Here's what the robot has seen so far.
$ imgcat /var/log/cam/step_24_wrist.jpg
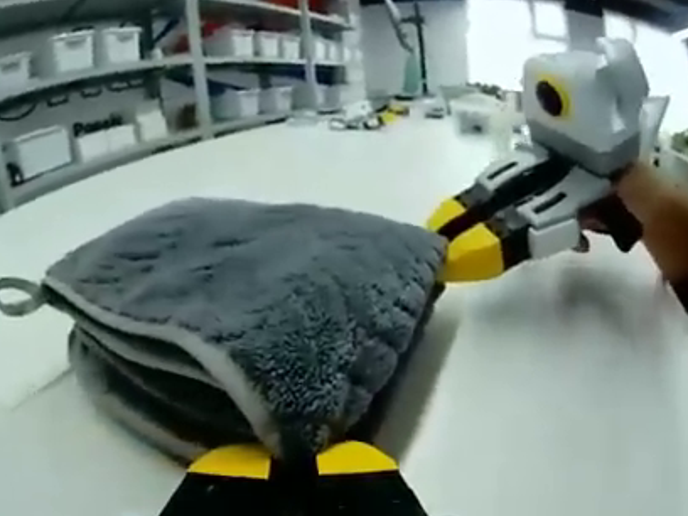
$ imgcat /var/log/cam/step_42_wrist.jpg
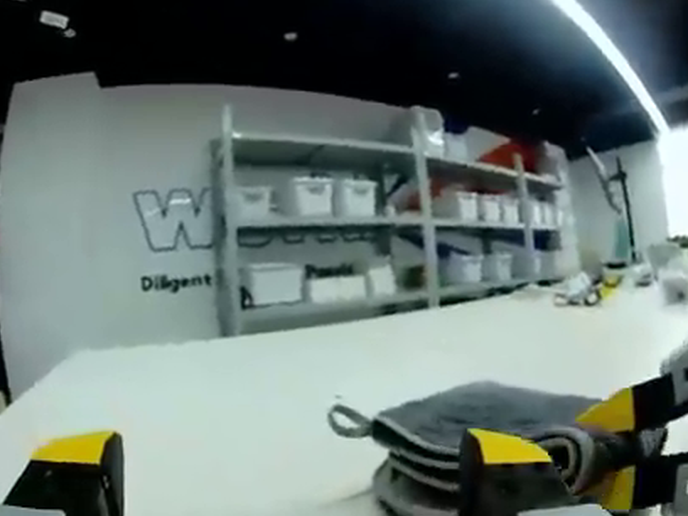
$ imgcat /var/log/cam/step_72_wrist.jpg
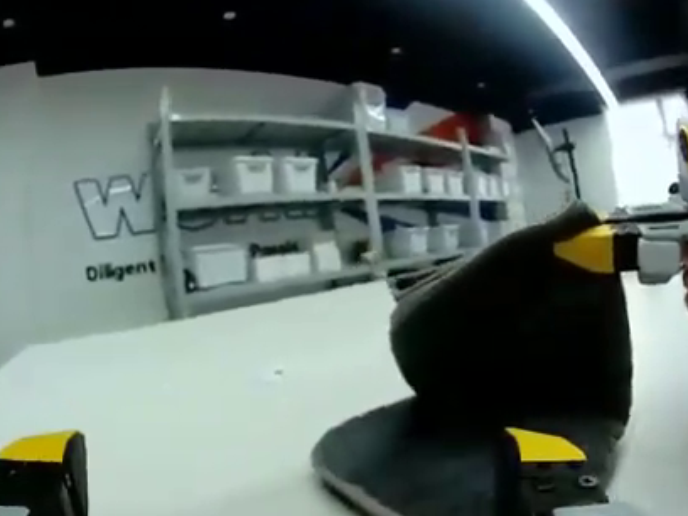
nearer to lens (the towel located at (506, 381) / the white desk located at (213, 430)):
the towel
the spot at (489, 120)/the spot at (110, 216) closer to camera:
the spot at (110, 216)
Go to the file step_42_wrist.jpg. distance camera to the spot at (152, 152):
2.4 m
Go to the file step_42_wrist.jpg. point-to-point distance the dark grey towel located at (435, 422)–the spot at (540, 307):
1.0 m
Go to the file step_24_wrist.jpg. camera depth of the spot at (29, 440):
0.1 m
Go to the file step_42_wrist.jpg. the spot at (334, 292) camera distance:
2.6 m
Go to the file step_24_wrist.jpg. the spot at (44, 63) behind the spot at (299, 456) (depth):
1.2 m
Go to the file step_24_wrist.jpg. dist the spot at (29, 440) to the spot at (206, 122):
2.6 m
